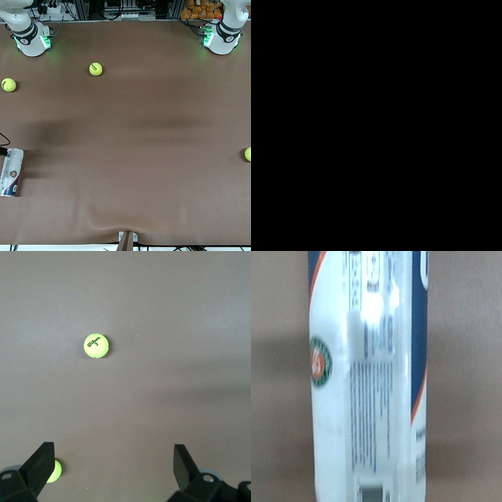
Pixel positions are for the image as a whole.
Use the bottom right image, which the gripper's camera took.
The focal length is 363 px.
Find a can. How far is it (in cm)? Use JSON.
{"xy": [369, 369], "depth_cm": 19.4}
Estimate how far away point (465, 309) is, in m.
0.26
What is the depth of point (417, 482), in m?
0.22
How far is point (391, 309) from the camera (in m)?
0.19
